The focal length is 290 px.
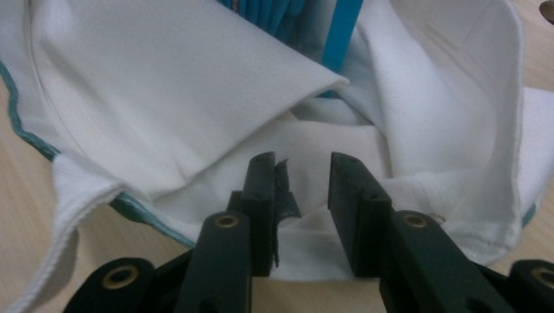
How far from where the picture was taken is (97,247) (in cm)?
13.4

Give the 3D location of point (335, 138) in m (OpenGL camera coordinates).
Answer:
(0.032, 0.009, -0.156)

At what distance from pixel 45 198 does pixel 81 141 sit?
36 millimetres

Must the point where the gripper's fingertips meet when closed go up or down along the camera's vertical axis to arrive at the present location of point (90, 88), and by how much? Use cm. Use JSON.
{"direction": "up", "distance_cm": 4.4}

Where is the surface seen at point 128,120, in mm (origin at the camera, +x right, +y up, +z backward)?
(-79, 19, -150)

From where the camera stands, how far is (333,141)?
15.5 cm

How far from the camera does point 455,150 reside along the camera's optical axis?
15.9cm

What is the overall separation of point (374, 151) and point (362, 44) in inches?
2.90

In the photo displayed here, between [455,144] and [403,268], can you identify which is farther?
[455,144]

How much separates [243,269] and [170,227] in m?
0.062

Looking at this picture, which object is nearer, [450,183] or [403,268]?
[403,268]

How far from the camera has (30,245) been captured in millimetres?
132

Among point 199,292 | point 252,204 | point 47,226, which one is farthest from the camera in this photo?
point 47,226

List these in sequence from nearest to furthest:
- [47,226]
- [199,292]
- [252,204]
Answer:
[199,292], [252,204], [47,226]

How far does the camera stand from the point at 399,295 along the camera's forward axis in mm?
67

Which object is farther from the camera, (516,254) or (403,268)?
(516,254)

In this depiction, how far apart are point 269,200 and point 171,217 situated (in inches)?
2.76

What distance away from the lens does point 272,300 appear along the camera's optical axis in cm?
12.2

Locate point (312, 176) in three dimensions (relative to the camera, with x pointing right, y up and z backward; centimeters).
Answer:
(1.8, -1.0, -14.4)

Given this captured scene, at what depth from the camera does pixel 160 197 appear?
130 millimetres

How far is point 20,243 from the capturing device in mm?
133

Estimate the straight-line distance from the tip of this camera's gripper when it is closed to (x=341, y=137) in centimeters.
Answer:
5.6

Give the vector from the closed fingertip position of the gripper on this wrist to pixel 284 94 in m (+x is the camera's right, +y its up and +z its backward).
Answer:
(-0.005, 0.035, -0.016)

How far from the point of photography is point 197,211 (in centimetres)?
13.0

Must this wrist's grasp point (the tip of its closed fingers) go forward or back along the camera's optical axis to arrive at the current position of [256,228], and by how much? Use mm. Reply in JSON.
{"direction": "back", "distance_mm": 37}

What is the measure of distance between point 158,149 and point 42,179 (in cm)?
6.5

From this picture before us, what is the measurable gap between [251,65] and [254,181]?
77mm
